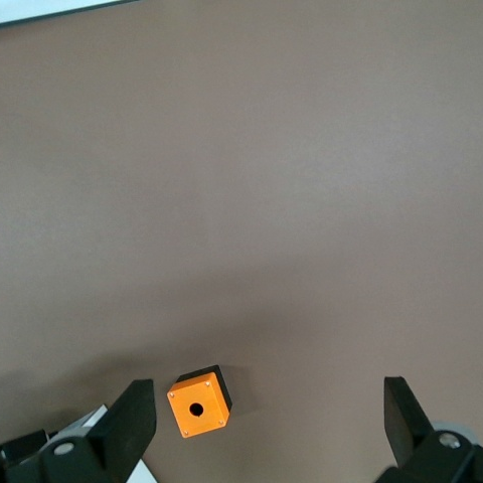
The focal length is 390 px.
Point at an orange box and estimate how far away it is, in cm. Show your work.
Location: (199, 397)
Opposite edges: (190, 372), (209, 429)
Apparent size = sqrt((209 - 190)**2 + (429 - 372)**2) = 60 px
Actual size ~ 9.6 cm
Distance from the camera = focal length * actual size / apparent size = 390 * 9.6 / 60 = 62.4 cm
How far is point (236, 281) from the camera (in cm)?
64.2
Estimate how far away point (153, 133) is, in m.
0.621
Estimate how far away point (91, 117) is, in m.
0.621
